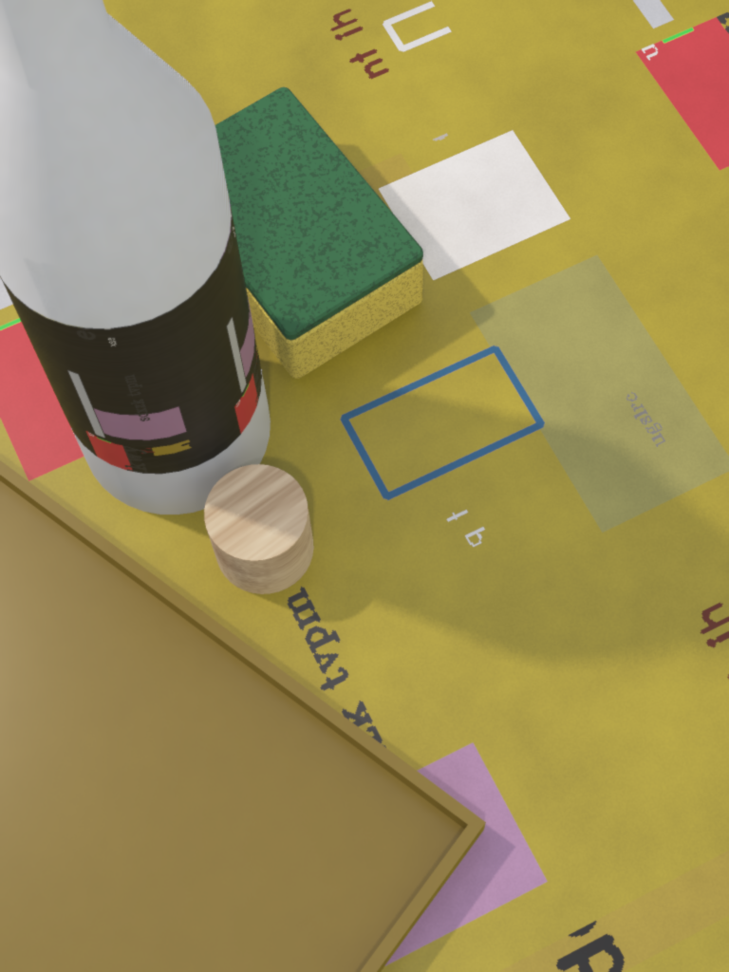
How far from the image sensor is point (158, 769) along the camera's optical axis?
1.862ft

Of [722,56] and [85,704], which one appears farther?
[722,56]

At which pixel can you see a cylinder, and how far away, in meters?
[259, 528], 0.568 meters

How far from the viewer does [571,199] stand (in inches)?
26.11

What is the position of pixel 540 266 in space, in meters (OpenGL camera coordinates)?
(0.074, 0.092, -0.651)

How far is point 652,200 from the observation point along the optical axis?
2.171 ft

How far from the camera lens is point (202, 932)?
54.4 cm

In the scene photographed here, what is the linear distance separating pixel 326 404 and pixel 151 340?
0.153m

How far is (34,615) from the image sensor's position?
592 millimetres

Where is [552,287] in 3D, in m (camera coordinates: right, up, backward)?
(0.078, 0.083, -0.646)

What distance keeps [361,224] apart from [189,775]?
223 mm

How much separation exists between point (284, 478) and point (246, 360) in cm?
5.1

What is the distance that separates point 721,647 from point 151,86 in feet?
0.991

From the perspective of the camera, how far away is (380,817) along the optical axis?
0.559 m

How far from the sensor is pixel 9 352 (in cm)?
64.1

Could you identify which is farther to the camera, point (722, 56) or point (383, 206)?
point (722, 56)

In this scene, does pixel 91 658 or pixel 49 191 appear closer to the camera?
pixel 49 191

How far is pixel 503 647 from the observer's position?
1.921 feet
